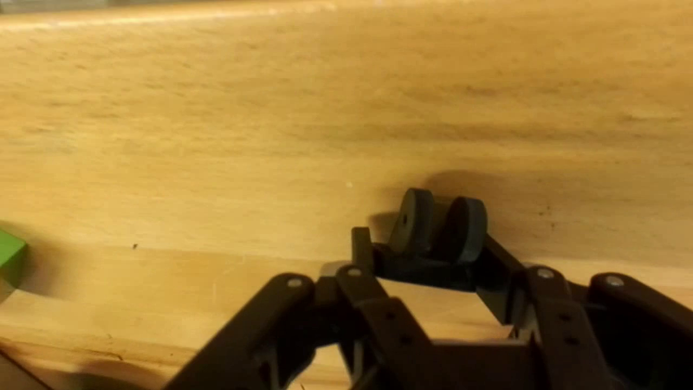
1. What's the depth of pixel (139, 49) in this frame?
Somewhere near 140 mm.
2. How far away from the viewer does pixel (137, 281) sit?
It's 234 mm away.
3. Determine whether pixel (530, 262) or pixel (605, 143) is closer to the camera.
Should be pixel (605, 143).
4. Pixel (530, 262) to pixel (95, 138), how far?
193 mm or so.
5. distance from camera to pixel (96, 238)?
It's 214 mm away.
6. camera to pixel (550, 356) distance pls
81 mm.
